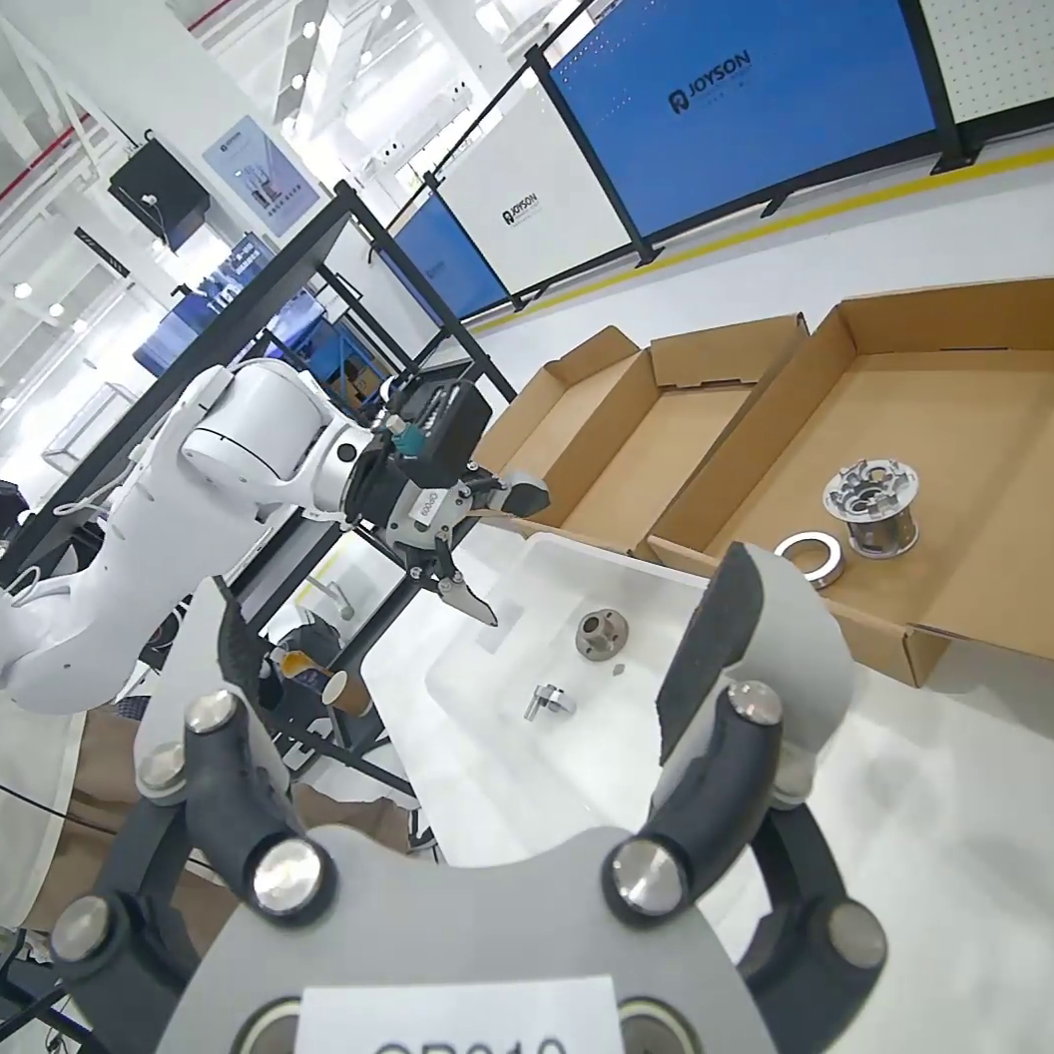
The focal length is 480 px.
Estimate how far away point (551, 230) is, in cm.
278.2
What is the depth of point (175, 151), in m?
2.718
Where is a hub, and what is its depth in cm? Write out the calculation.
Location: (602, 632)
Edge pixels: (581, 654), (620, 615)
Size in the image = √((620 - 581)² + (654 - 615)²) = 55 px
True size ≈ 5.5 cm
Distance = focal length · true size / size in the image = 480 · 5.5 / 55 = 48.0 cm
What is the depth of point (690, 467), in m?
0.538
